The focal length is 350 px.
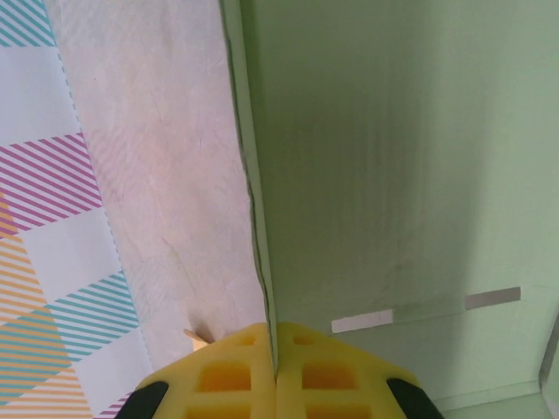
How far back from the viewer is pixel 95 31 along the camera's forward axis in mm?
268

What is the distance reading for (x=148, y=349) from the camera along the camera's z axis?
17.48 inches

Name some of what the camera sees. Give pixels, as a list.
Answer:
- green panel [393, 174]

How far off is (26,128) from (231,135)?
0.266m

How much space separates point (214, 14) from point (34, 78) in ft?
0.866

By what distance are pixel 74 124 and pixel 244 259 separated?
27.2 cm

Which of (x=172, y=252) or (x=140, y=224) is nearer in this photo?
(x=172, y=252)

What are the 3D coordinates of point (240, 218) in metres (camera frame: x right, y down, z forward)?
(-0.025, 0.006, 0.226)

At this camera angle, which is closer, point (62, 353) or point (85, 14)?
point (85, 14)

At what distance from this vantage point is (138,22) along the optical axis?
0.749 feet

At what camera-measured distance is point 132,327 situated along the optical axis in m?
0.460

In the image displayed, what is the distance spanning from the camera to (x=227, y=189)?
0.225m

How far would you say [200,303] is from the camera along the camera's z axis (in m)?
0.303

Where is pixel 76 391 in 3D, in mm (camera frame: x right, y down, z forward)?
(-250, 225, 418)

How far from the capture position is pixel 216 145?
0.217 m

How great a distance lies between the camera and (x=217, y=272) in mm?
267

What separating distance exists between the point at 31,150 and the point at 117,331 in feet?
0.802

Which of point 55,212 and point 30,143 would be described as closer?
point 30,143
